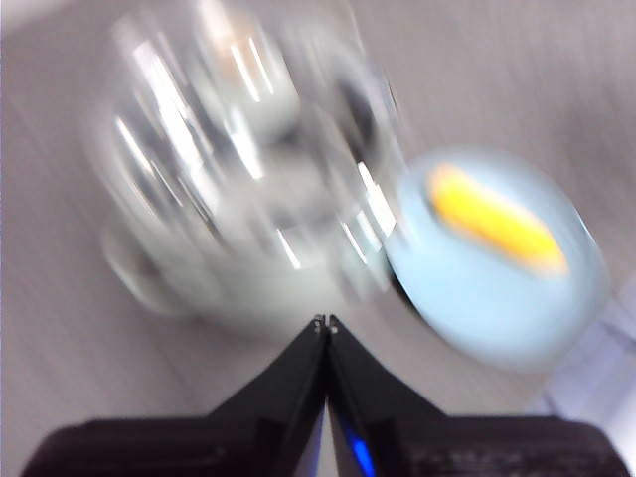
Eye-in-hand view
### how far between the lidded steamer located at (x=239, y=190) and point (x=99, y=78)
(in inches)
Somewhere around 12 inches.

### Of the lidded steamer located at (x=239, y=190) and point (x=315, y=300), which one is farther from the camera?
That would be the lidded steamer located at (x=239, y=190).

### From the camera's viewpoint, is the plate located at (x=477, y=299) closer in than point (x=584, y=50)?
Yep.

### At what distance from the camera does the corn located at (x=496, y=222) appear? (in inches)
It's roughly 18 inches from the lens.

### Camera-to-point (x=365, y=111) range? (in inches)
16 inches, roughly.

